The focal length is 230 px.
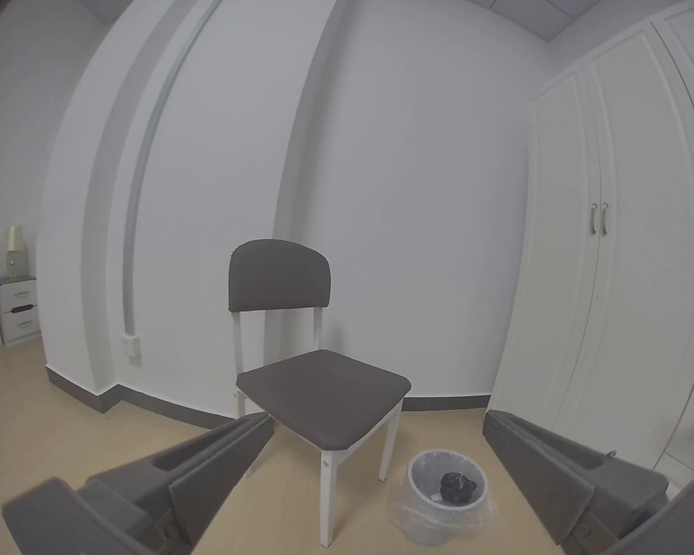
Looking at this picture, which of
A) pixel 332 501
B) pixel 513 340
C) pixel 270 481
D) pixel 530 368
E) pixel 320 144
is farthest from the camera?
pixel 320 144

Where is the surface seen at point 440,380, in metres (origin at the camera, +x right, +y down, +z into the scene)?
(0.509, 0.564, 1.142)

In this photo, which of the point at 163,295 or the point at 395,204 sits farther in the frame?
the point at 395,204

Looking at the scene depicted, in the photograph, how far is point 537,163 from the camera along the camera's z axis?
2.674 feet

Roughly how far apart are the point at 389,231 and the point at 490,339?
32.61 inches

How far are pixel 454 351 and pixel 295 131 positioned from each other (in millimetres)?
1267

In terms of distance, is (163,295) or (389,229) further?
(389,229)

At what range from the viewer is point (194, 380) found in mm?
819

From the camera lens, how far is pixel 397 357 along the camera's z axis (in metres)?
1.126

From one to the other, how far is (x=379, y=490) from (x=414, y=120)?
1630 mm

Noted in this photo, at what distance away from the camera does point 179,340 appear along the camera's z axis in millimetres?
810

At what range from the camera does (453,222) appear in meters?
1.084

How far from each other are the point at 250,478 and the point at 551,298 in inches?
51.40

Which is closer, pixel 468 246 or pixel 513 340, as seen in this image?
pixel 513 340

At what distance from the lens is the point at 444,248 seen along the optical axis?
1.092 m

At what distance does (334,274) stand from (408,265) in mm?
352

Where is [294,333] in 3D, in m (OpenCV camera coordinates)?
(-0.255, 0.267, 1.104)

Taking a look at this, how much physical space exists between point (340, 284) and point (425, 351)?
557 mm

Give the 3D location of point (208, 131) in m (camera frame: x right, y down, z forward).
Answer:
(-0.536, -0.561, 0.761)

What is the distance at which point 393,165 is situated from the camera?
106.1 centimetres

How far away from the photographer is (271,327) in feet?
2.970

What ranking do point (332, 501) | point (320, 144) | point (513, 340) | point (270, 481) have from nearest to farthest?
point (332, 501)
point (270, 481)
point (513, 340)
point (320, 144)

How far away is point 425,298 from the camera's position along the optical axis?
110.8cm
